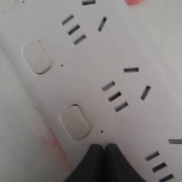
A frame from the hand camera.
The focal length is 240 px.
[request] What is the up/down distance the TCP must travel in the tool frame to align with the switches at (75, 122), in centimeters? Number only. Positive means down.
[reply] -2.0
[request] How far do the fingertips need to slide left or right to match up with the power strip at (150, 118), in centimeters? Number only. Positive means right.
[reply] 2.4
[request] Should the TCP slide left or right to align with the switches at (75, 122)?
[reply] left
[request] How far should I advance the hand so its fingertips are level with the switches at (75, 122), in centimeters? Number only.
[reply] 2.1
